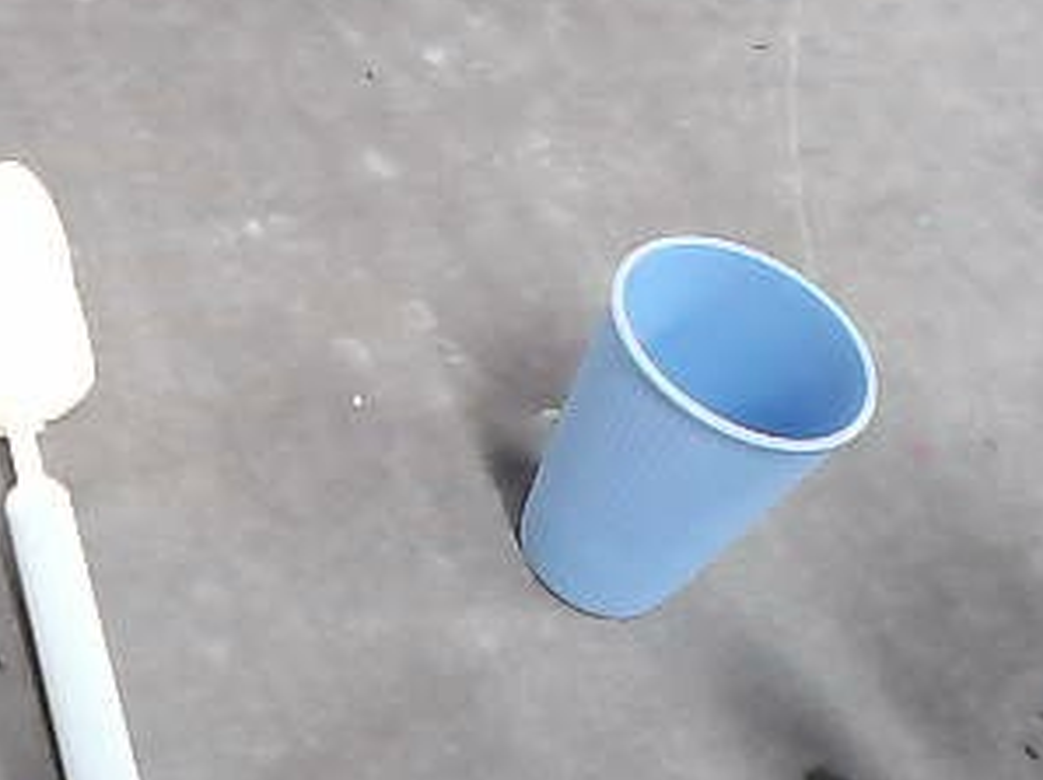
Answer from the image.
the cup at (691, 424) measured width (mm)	71
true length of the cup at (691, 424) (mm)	124
